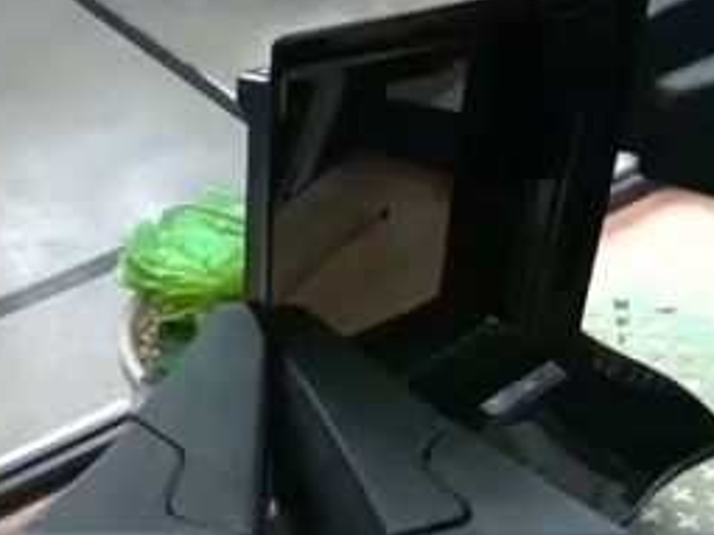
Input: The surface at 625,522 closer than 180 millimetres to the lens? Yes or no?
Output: No.
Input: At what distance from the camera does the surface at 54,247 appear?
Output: 2134 millimetres.
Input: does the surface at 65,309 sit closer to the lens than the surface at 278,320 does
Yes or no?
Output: No.
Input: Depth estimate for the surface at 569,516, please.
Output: 66 millimetres.
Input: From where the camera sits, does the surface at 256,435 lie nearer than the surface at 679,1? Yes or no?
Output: Yes.
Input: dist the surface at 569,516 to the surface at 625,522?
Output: 260 millimetres.
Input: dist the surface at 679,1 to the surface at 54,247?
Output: 2145 millimetres.
